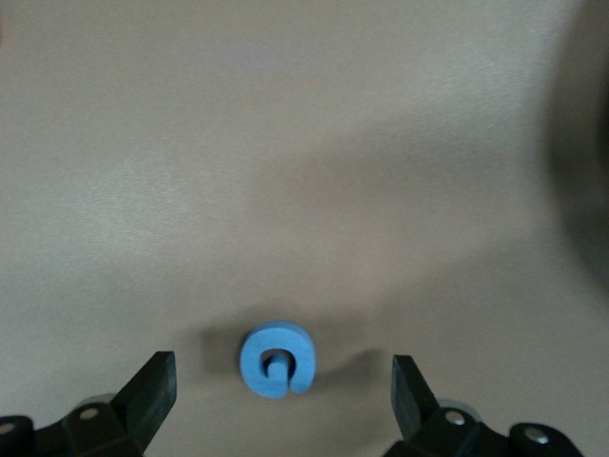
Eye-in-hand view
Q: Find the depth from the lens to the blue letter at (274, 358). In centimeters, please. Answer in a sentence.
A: In this image, the depth of the blue letter at (274, 358) is roughly 15.8 cm.
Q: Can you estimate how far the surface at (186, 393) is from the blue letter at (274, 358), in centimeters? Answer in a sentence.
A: Going straight from the blue letter at (274, 358) to the surface at (186, 393) covers 4.6 cm.
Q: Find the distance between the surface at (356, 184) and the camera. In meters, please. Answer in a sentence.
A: From the lens, the surface at (356, 184) is about 0.152 m away.
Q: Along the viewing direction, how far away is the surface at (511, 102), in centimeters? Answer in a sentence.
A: The distance between the lens and the surface at (511, 102) is 14.6 cm.
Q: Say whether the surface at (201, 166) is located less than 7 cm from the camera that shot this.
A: no
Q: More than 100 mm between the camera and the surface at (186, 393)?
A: yes
